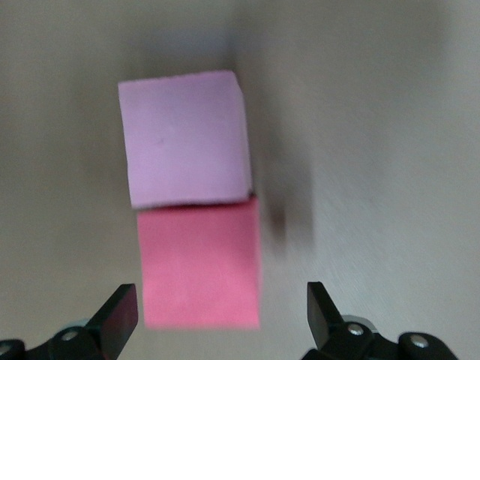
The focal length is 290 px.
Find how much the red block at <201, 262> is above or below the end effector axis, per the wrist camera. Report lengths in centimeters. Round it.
Up 2 centimeters

